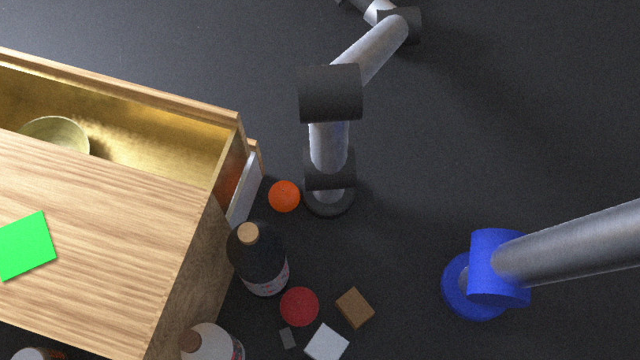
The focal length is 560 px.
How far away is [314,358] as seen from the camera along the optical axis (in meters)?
0.971

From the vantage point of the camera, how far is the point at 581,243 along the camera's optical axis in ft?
2.300

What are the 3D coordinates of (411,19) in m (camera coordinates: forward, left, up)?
(1.177, -0.193, 0.341)

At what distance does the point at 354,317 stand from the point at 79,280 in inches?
18.98

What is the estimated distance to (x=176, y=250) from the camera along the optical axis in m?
0.761

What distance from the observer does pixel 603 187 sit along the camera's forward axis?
1.147 metres

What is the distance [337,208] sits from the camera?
109.5 centimetres

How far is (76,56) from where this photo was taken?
1270 millimetres

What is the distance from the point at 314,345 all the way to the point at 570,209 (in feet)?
1.915

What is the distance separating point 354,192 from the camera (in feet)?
3.637

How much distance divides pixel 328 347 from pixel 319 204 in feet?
0.897

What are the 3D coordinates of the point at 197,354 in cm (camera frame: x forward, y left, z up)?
(78.5, 17.3, -24.7)

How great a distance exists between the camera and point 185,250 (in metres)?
0.760

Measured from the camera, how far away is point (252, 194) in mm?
1106

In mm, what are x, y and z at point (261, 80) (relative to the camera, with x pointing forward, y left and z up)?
(1244, 132, 223)

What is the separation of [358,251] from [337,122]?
351 millimetres

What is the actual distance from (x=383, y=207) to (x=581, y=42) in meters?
0.618

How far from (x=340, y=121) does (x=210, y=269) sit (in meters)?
0.321
